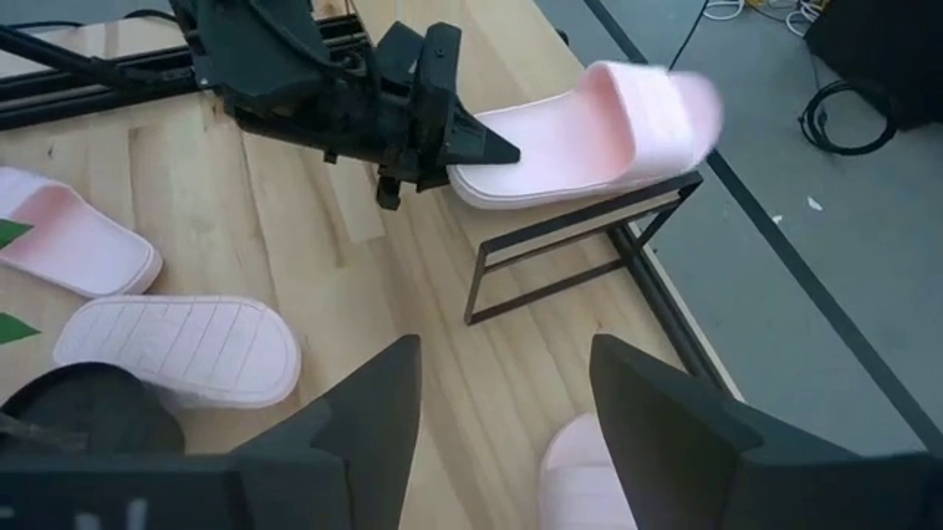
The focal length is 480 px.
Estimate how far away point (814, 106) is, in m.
1.822
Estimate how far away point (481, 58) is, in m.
0.494
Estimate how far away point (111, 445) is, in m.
0.364
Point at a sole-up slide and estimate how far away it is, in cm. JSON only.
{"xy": [208, 346], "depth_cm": 42.1}
